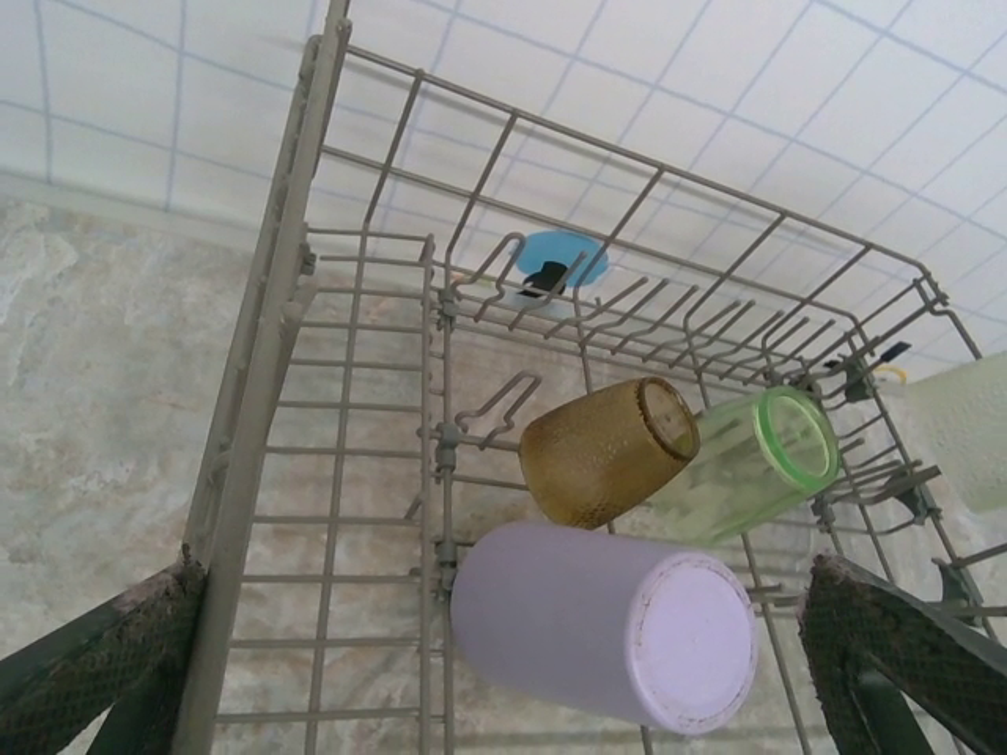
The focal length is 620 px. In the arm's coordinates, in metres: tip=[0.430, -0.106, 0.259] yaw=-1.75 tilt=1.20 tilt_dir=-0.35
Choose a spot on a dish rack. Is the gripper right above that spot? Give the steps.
Dish rack: pixel (365, 315)
Where the gripper would land: below the image
Error right in the image ≈ -0.002 m
Error up in the image ≈ 0.286 m
Image right, in the arm's axes = (cos(yaw), sin(yaw)) = (cos(-1.75), sin(-1.75)) = (-0.178, -0.984)
Image up, in the arm's axes = (-sin(yaw), cos(yaw)) = (0.984, -0.178)
Move = error right · image right + error up · image up = -0.002 · (-0.178, -0.984) + 0.286 · (0.984, -0.178) = (0.282, -0.049) m
Target = tip + move = (0.430, -0.106) + (0.282, -0.049) = (0.712, -0.155) m
Distance to move = √(0.282² + (-0.049)²) = 0.286 m
Lined up (within 0.02 m)? 0.286 ≥ 0.02, so no
